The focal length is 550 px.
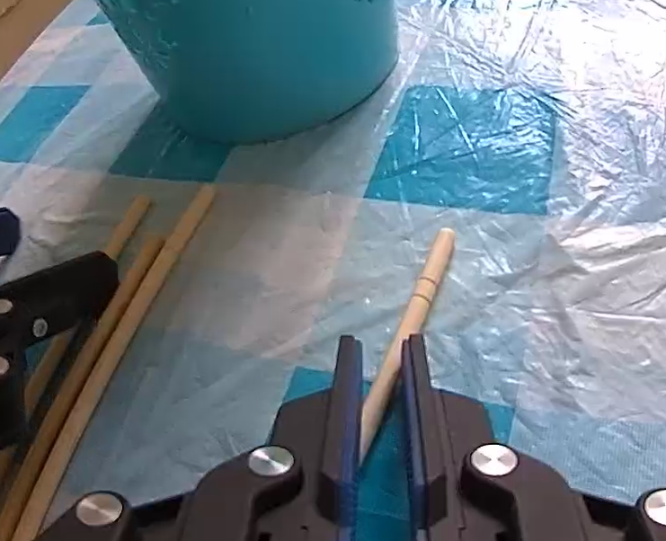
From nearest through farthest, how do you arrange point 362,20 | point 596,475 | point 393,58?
point 596,475, point 362,20, point 393,58

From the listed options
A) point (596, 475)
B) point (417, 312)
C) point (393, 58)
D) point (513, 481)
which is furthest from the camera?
point (393, 58)

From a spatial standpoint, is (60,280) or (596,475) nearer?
(596,475)

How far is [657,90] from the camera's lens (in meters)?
0.162

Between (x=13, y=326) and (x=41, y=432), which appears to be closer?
(x=13, y=326)

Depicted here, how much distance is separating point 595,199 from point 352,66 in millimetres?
92

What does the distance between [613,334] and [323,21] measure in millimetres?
125

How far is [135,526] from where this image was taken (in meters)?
0.072

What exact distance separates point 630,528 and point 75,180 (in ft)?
0.730

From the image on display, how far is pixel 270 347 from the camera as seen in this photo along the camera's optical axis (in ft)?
0.478

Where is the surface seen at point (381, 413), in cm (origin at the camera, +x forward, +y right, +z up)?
(12.7, 1.1, -3.4)

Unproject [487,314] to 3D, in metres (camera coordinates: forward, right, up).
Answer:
(0.135, 0.039, -0.011)

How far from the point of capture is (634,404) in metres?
0.110

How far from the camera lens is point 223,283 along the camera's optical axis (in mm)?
162

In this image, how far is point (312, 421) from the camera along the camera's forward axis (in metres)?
0.097

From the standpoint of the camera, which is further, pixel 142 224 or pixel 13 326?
pixel 142 224

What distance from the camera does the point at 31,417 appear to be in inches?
5.88

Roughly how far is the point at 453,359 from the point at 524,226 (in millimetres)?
44

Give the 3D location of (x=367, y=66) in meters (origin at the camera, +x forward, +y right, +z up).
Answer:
(0.185, 0.011, 0.072)

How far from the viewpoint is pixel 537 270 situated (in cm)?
13.8

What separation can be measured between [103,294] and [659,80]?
202 millimetres

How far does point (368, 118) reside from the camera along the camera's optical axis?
0.188 meters

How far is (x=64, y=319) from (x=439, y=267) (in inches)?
4.19
